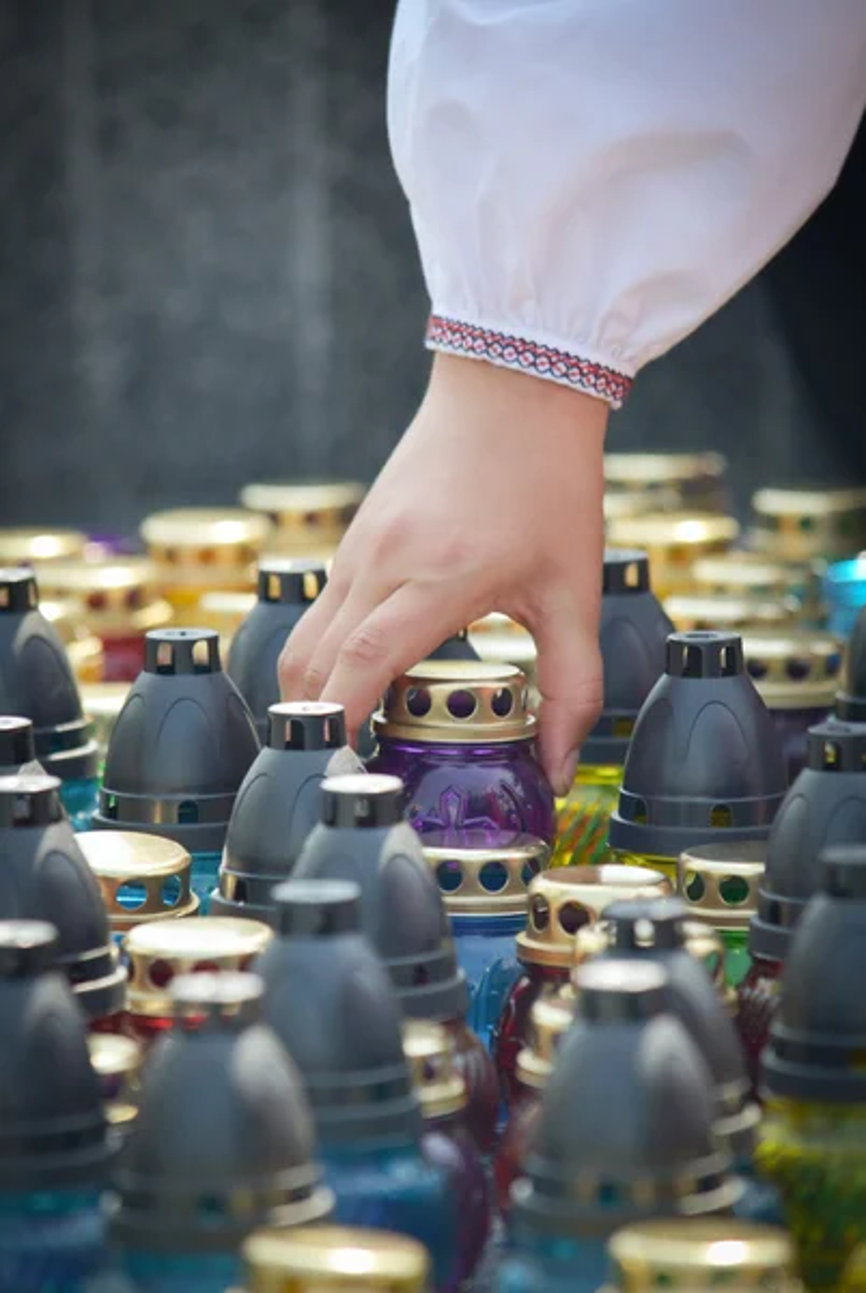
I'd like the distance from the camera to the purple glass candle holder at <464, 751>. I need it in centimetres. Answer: The depth of the purple glass candle holder at <464, 751> is 167.0 cm.
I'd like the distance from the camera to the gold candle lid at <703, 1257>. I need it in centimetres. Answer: The depth of the gold candle lid at <703, 1257> is 117.0 cm.
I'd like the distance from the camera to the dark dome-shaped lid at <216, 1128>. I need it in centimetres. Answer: The depth of the dark dome-shaped lid at <216, 1128> is 120.1 cm.
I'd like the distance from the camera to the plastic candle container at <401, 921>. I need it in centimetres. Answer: The depth of the plastic candle container at <401, 921> is 137.5 cm.
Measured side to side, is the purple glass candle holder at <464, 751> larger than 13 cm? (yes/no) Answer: no
